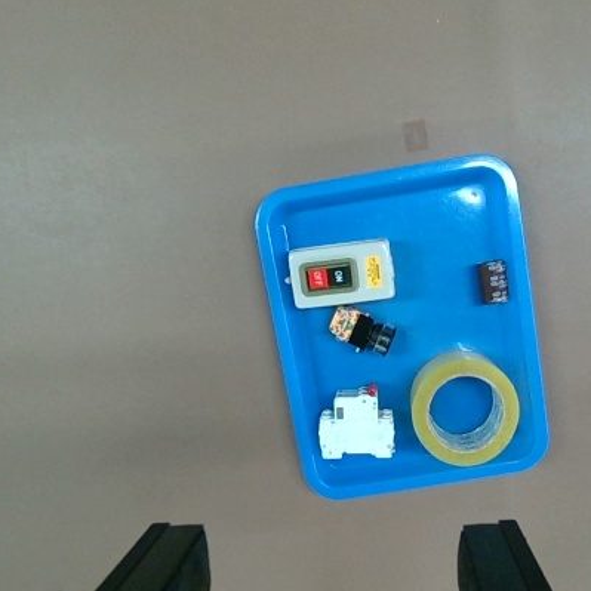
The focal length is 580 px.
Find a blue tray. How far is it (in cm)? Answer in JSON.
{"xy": [446, 215], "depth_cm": 59.4}
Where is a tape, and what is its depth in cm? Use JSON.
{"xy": [473, 448], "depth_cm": 60.1}
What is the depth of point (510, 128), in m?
0.579
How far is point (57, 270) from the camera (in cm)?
60.9
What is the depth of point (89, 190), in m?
0.594
